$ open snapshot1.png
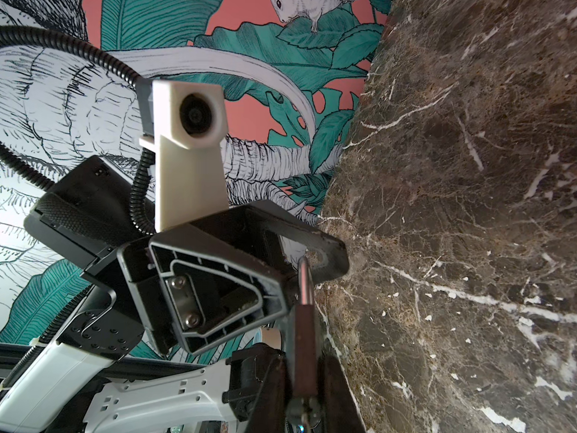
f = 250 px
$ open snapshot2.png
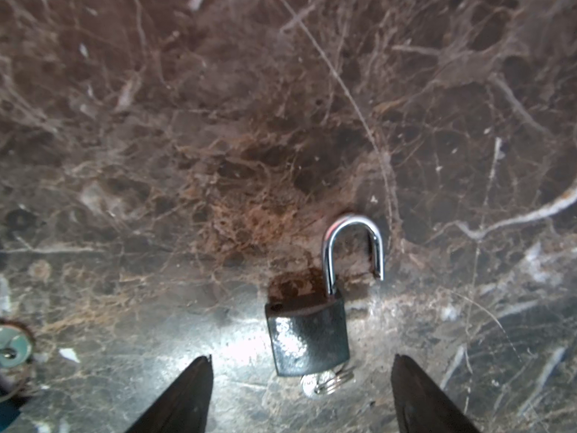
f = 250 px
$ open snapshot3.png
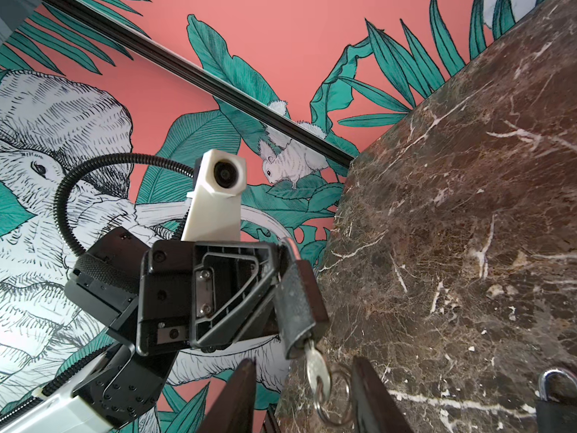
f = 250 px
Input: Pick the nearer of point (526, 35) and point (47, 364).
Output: Point (526, 35) is the nearer one.
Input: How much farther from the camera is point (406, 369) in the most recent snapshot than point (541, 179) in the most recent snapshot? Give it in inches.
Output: That's about 2.4 inches.
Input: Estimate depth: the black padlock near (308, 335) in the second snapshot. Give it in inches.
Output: About 3.9 inches from the camera.
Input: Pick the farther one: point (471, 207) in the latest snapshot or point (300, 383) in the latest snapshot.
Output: The more distant is point (300, 383) in the latest snapshot.
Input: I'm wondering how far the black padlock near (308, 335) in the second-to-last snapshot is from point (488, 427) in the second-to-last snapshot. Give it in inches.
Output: I'd say 4.8 inches.
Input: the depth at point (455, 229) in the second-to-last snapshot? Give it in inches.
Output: It's roughly 4.1 inches from the lens.
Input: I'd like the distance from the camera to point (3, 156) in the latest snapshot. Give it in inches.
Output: Point (3, 156) in the latest snapshot sits about 24.0 inches away.
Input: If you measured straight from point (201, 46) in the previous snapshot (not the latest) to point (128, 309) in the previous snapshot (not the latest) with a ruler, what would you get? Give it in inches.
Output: approx 3.9 inches
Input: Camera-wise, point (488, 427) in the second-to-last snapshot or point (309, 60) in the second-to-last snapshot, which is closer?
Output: Point (309, 60) in the second-to-last snapshot is nearer.
